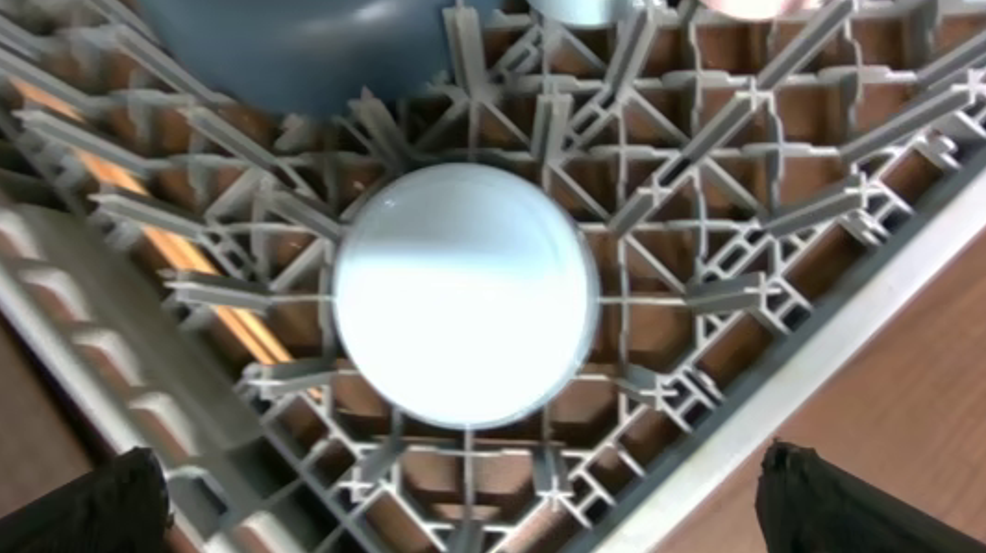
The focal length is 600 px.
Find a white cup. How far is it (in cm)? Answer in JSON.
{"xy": [465, 283], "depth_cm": 22.8}
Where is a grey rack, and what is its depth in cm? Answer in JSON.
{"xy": [777, 174], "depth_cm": 29.1}
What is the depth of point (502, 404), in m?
0.23
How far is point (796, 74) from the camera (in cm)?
29.8
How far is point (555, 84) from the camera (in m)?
0.30
